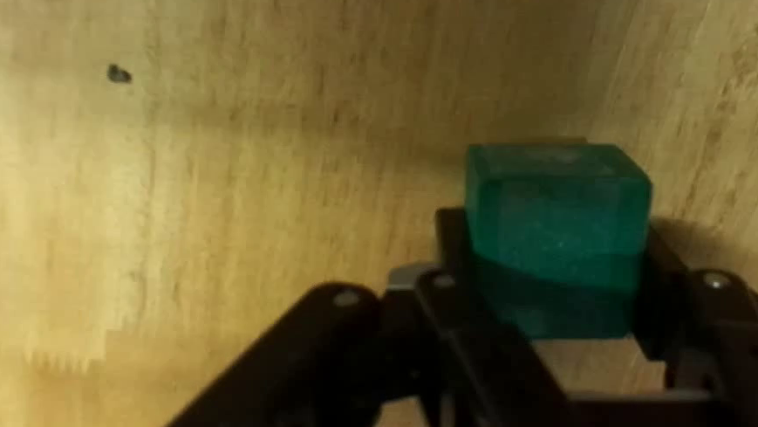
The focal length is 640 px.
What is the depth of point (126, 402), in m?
0.195
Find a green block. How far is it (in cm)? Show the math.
Location: (557, 240)
Endpoints: (558, 143), (558, 339)
Apparent size = 339 - 143 = 196 px
Physical size ≈ 4.7 cm
Distance = focal length · physical size / apparent size = 640 · 4.7 / 196 = 15.3 cm
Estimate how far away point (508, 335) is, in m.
0.100
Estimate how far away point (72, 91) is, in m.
0.168
